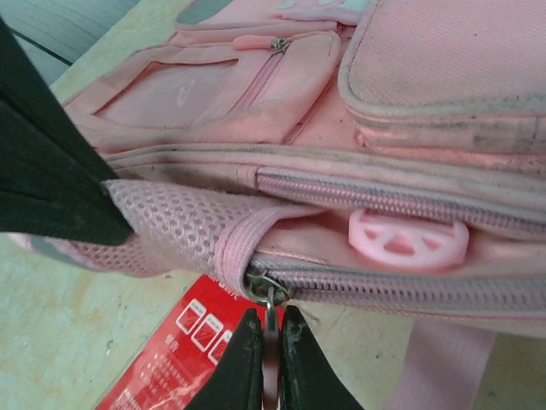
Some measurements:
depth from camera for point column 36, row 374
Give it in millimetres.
240
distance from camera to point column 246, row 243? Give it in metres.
0.092
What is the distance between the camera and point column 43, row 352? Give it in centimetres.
24.8
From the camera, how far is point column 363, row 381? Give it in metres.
0.165
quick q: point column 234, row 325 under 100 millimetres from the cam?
No
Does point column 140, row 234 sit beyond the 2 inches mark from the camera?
Yes
